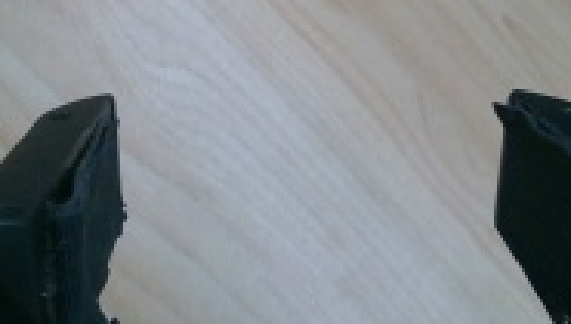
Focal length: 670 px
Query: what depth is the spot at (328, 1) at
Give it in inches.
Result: Depth: 10.6 in.
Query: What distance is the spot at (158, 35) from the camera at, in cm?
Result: Approximately 24.2 cm.
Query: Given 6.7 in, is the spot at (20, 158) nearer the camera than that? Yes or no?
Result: yes
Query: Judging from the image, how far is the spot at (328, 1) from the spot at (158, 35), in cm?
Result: Looks like 7.2 cm.
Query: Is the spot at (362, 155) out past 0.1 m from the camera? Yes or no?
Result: yes
